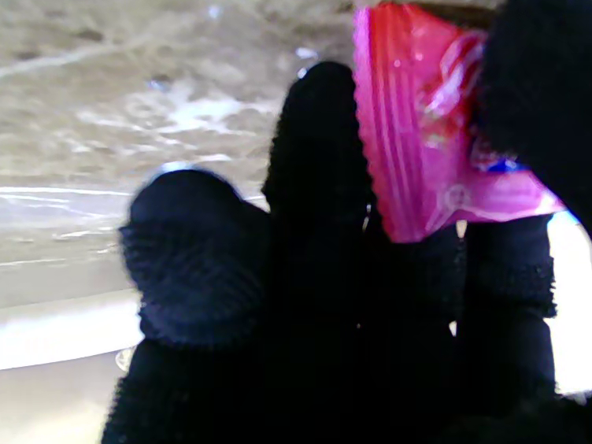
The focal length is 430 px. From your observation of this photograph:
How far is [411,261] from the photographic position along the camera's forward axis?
3.65 inches

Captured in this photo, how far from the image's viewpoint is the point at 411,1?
7.3cm

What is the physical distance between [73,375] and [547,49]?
0.458 meters

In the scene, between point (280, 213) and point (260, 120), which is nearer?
point (280, 213)

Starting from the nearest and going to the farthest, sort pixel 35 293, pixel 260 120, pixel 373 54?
pixel 373 54, pixel 260 120, pixel 35 293

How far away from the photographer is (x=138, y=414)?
0.084 meters

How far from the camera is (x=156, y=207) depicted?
0.248 ft

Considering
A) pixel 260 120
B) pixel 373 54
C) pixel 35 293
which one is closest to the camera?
pixel 373 54

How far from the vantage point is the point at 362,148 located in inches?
3.43

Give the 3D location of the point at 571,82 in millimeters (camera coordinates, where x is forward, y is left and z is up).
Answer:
(57, -41, 21)

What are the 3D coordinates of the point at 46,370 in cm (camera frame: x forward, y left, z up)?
(42.3, 21.6, -13.1)

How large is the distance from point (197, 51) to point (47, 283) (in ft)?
1.303

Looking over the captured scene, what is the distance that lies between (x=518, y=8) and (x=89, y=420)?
44.3 cm

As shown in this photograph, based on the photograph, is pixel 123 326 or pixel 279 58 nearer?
pixel 279 58

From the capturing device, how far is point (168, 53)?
0.284 ft

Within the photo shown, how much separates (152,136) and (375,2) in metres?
0.077

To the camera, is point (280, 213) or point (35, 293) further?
point (35, 293)

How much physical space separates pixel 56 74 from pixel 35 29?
0.015m

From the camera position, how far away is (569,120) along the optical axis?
5.7 cm

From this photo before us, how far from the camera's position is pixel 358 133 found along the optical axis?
8.6 cm

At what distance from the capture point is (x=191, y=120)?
0.117m

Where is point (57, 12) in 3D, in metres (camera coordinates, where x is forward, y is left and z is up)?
(0.075, 0.037, 0.034)
